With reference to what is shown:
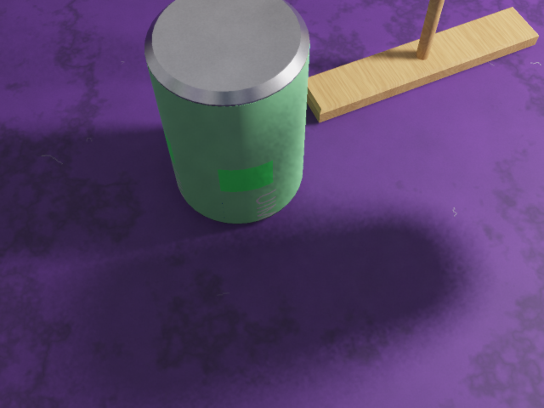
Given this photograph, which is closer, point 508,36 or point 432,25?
point 432,25

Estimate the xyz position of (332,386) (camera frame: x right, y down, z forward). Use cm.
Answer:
(3.0, 8.9, 31.1)

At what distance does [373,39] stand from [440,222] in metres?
0.144

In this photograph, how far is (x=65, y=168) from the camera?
1.243 ft

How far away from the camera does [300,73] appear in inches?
10.92

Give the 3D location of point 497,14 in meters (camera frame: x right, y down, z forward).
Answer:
(0.151, -0.127, 0.425)

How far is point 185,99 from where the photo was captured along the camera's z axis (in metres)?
0.269

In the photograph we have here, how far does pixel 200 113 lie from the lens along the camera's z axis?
27.3 centimetres

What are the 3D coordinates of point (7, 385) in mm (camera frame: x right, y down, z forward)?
(-130, 89, 313)

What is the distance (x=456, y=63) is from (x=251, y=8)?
0.171 m

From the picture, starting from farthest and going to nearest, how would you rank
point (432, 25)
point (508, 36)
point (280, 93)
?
1. point (508, 36)
2. point (432, 25)
3. point (280, 93)

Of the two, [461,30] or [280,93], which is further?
[461,30]

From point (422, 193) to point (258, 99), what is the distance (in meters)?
0.141

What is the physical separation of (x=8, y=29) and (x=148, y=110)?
0.415ft

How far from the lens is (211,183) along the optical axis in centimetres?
32.0

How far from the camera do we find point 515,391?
309 mm

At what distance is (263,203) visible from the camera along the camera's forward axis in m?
0.340

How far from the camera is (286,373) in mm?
314

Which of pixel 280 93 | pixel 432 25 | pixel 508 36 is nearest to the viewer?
pixel 280 93

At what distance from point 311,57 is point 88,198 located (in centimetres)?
17.1

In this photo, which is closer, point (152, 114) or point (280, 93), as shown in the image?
point (280, 93)

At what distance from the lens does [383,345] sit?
321mm

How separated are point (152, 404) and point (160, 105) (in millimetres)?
143
